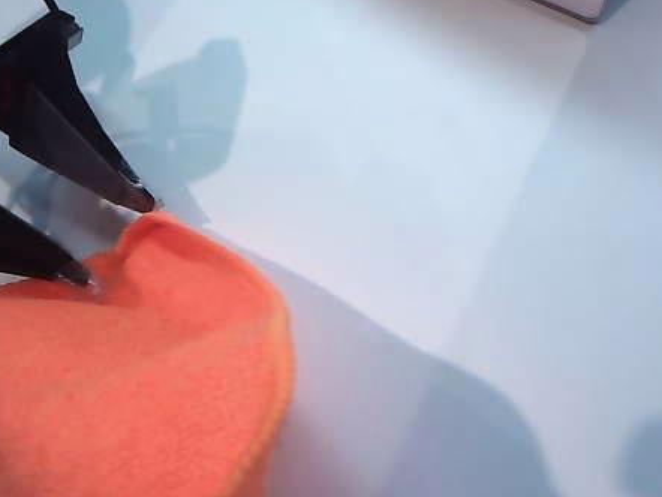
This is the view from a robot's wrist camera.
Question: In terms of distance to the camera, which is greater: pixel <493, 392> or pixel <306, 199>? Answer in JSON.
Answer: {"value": "pixel <306, 199>"}

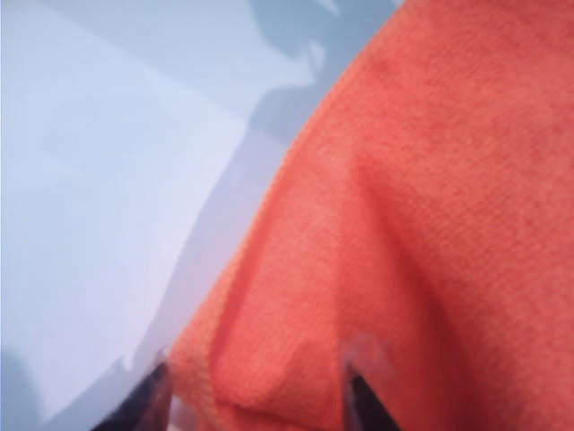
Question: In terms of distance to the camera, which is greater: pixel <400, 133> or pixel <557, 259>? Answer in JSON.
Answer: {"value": "pixel <400, 133>"}

